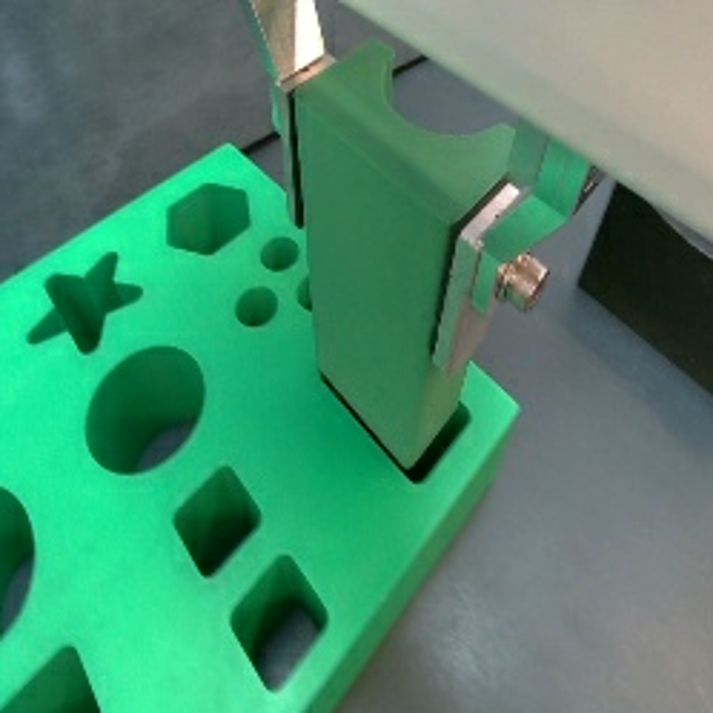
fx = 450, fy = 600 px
(1) Are the camera and the point at [158, 147] less than 200 millimetres apart? Return a boolean.
Solution: false
(2) Are the camera and the point at [488, 491] less than 100 millimetres apart? Return a boolean.
Solution: false
(3) Are the camera and the point at [430, 393] less than 100 millimetres apart? Return a boolean.
Solution: false
(4) Are the camera and the point at [425, 287] less than 60 millimetres apart? Return a boolean.
Solution: false
